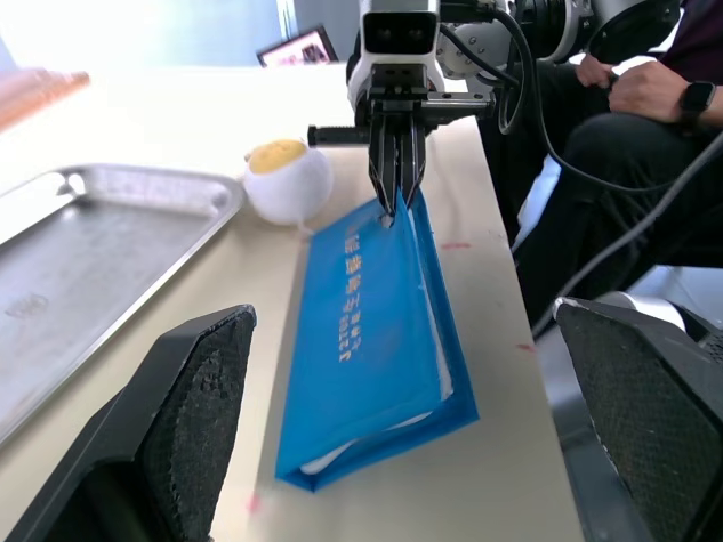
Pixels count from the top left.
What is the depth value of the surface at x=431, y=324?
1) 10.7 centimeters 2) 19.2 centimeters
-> 2
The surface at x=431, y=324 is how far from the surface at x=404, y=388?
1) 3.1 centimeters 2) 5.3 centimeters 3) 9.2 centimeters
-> 1
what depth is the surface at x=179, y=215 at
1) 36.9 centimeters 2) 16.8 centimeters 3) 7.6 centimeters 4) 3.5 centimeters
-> 1
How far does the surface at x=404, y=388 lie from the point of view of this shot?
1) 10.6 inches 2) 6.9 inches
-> 2
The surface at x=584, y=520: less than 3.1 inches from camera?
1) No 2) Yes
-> 1
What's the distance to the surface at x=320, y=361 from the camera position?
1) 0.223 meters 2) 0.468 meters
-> 1
